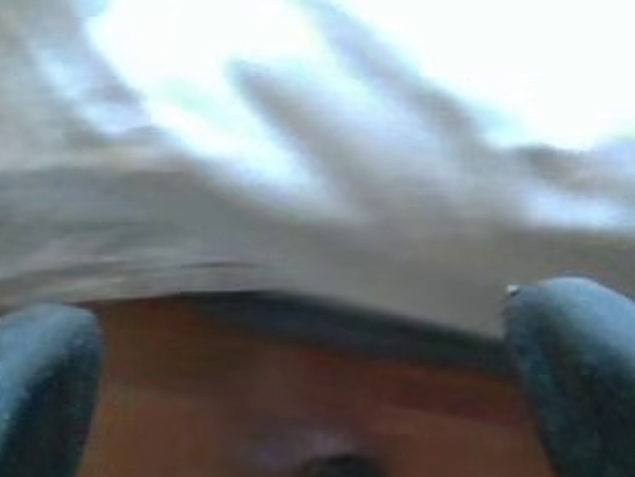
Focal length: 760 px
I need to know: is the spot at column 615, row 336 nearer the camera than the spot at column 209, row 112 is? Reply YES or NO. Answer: YES
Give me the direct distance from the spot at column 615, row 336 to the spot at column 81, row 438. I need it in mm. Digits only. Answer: 65
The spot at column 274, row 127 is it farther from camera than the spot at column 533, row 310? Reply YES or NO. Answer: YES
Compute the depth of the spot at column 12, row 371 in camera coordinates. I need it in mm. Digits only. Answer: 72
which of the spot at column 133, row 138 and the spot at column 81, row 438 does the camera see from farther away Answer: spot at column 133, row 138
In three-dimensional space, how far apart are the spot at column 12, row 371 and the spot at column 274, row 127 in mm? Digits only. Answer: 251
